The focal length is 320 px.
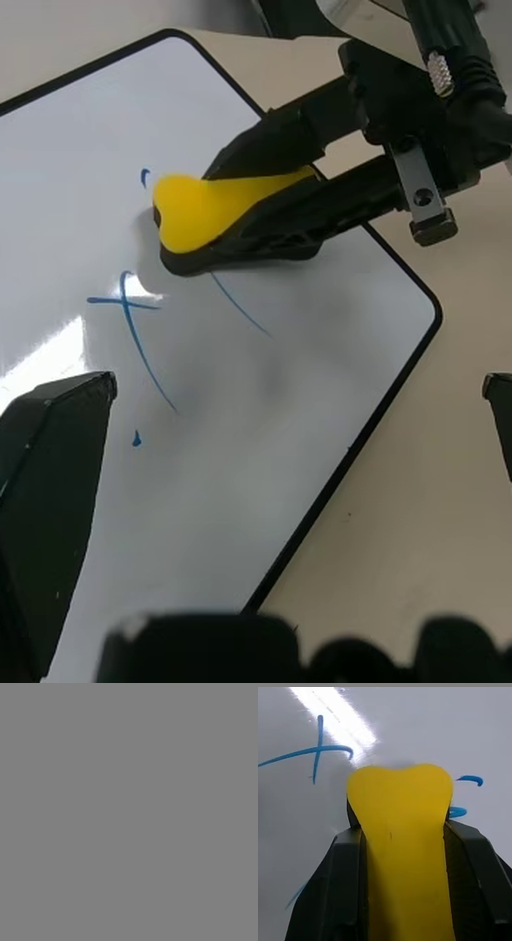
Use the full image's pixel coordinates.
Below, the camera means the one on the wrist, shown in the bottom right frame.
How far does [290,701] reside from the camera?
13.0cm

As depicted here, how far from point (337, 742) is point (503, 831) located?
0.075 m

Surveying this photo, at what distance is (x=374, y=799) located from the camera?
97mm

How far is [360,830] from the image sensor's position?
93 millimetres

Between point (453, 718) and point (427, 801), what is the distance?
51 millimetres

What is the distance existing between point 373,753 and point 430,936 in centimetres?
7.4

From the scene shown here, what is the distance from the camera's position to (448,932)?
0.088 m

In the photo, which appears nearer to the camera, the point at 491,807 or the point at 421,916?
the point at 421,916

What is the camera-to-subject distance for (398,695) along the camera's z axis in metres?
0.132

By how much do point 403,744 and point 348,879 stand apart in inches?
3.00

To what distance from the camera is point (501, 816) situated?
0.424 ft

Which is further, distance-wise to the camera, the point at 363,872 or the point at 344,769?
the point at 344,769

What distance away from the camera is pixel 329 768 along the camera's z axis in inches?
5.07

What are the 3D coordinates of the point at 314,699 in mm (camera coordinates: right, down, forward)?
(-29, -47, 130)

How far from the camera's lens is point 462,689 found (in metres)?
0.133

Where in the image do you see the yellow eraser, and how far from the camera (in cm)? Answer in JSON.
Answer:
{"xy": [402, 847], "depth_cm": 9.3}

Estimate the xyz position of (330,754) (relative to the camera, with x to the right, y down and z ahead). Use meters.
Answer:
(-0.022, -0.024, 0.129)
